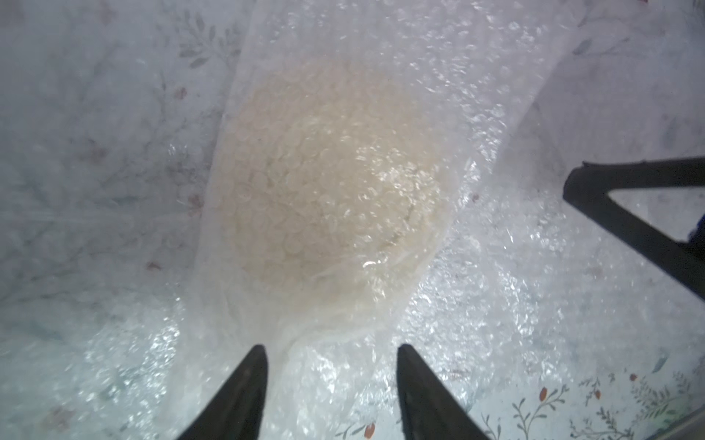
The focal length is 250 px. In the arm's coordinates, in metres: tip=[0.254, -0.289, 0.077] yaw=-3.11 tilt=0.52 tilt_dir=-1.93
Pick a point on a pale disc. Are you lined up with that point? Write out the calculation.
Pale disc: pixel (328, 190)
Going straight down, the gripper lands at: (317, 302)
Error right in the picture ≈ 0.007 m
Error up in the picture ≈ 0.068 m
Picture right, in the arm's axes = (cos(yaw), sin(yaw)) = (cos(-3.11), sin(-3.11)) = (-1.000, -0.032)
Picture up, in the arm's axes = (-sin(yaw), cos(yaw)) = (0.032, -1.000)
Move = error right * picture right + error up * picture up = 0.007 * (-1.000, -0.032) + 0.068 * (0.032, -1.000) = (-0.005, -0.068) m
Target = tip + move = (0.254, -0.289) + (-0.005, -0.068) = (0.249, -0.357) m
Length of the move = sqrt((-0.005)^2 + (-0.068)^2) = 0.068 m
Lined up (within 0.02 m)? 0.068 >= 0.02, so no
